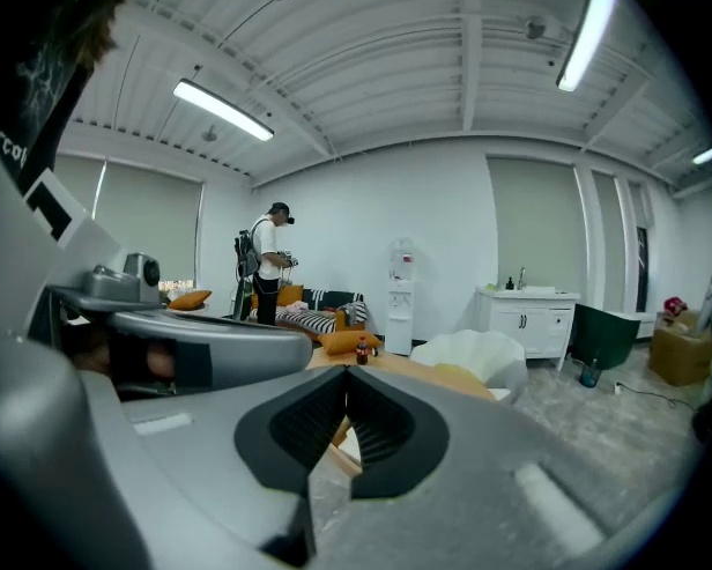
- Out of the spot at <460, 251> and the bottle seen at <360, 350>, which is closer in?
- The bottle seen at <360, 350>.
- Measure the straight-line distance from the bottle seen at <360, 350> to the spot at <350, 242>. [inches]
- About 68.0 inches.
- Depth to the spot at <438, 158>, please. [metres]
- About 1.809 metres.
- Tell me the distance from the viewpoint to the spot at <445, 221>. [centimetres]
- About 187.1 centimetres.
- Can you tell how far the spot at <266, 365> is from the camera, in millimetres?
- About 73 millimetres.
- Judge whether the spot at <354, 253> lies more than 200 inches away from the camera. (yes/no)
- No.
